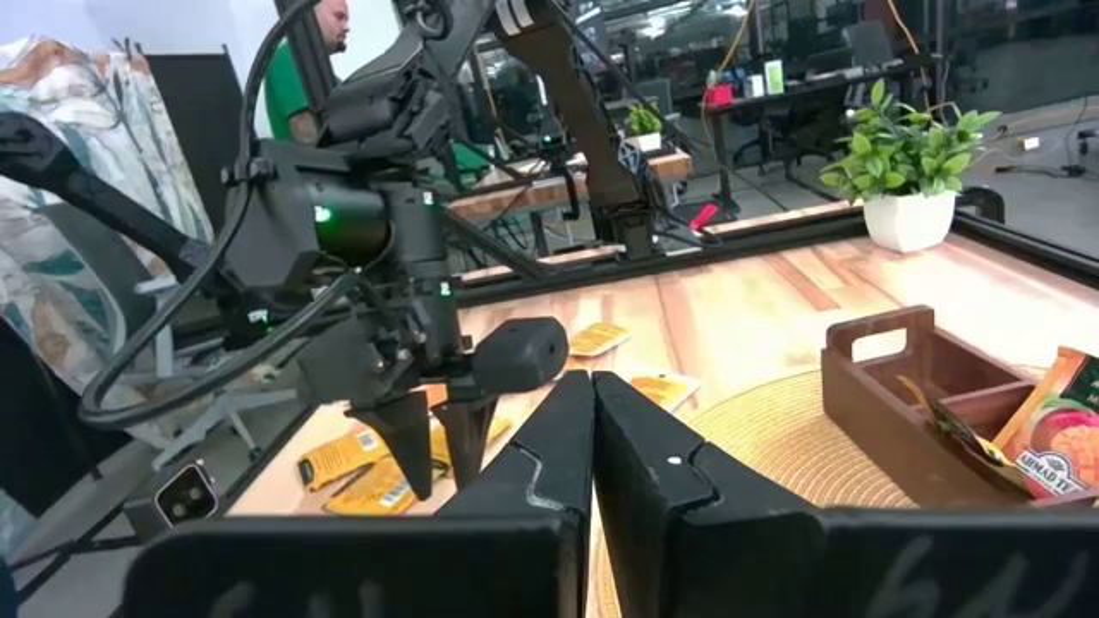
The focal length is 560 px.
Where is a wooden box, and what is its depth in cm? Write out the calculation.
Position in the image: (964, 378)
Endpoints: (893, 478), (1003, 364)
Span in the image = √((1003 - 893)² + (478 - 364)²) = 158 px
Physical span ≈ 8.8 cm
Distance from the camera = focal length × physical span / span in the image = 560 × 8.8 / 158 = 31.2 cm
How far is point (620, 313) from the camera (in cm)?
64.5
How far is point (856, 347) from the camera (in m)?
0.461
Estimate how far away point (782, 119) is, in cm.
427.6
